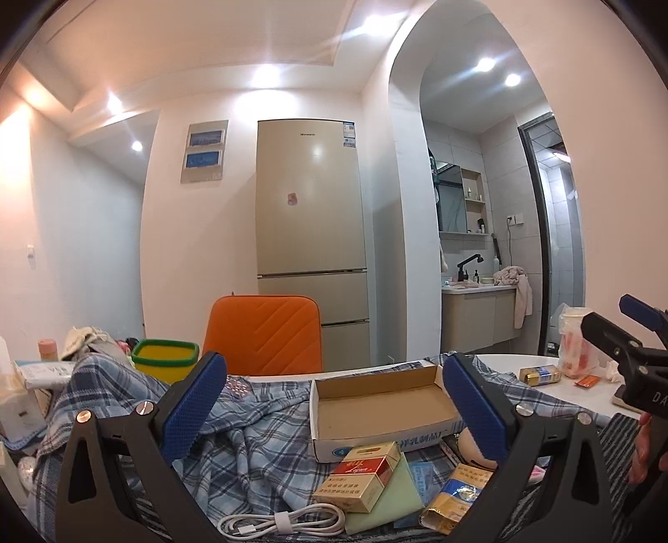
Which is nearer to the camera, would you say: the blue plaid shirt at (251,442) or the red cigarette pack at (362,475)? The red cigarette pack.
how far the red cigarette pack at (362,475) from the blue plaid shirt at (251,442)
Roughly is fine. 7 inches.
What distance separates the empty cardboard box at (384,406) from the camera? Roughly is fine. 15 inches.
